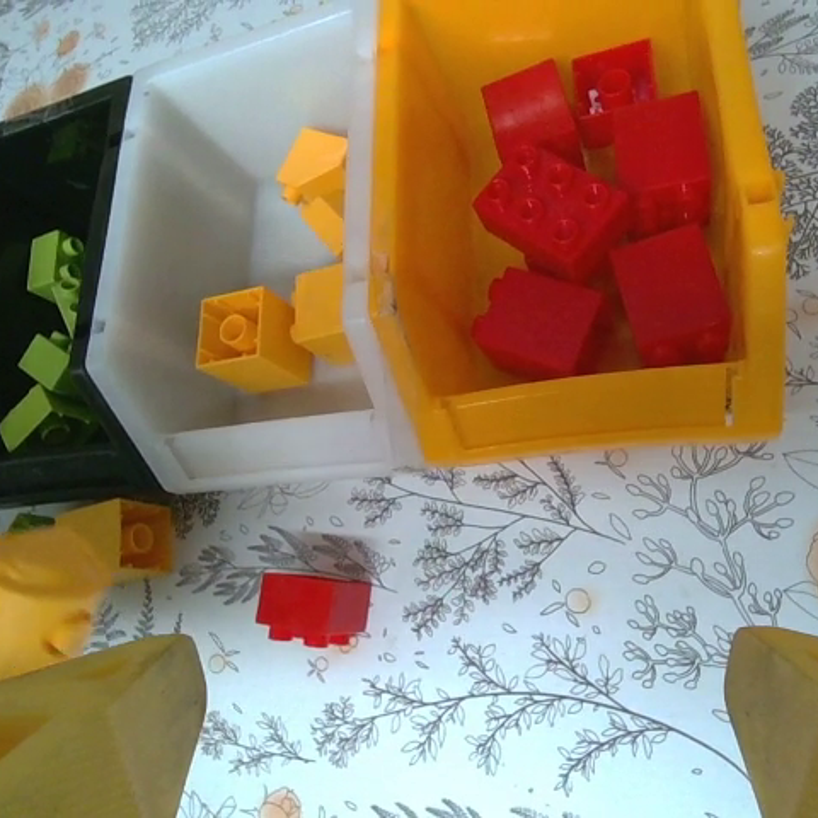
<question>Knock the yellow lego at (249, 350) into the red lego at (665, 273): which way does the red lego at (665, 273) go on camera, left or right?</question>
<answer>right</answer>
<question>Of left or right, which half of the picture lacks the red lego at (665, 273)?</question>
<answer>left</answer>
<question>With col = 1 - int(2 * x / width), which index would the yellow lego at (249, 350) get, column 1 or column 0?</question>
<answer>column 1</answer>
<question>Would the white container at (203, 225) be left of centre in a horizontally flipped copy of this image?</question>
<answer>no</answer>
